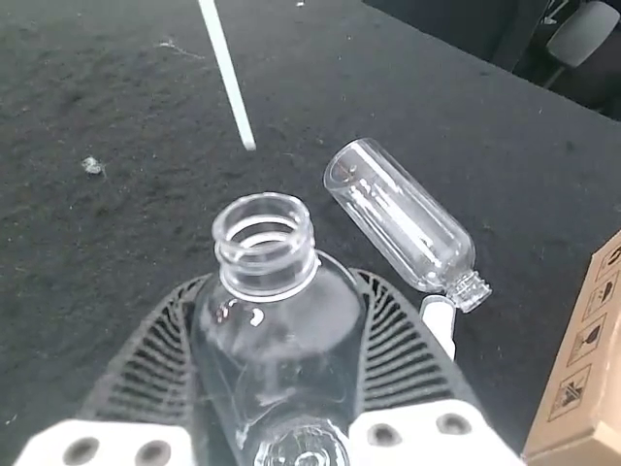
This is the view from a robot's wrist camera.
Query: Find the depth of the surface at (x=349, y=147). Tell me briefly.
Result: 26.2 cm, roughly.
Query: Looking at this photo, what's the depth of the surface at (x=562, y=316)? Tell me briefly.
Result: Around 24.8 cm.
Query: Need depth of the surface at (x=201, y=343) from the camera. Answer in a sentence.
Result: Its depth is about 10.1 cm.
Query: Distance of the surface at (x=351, y=238) relative to the surface at (x=339, y=59)? Tell me briefly.
Result: Approximately 20.5 cm.
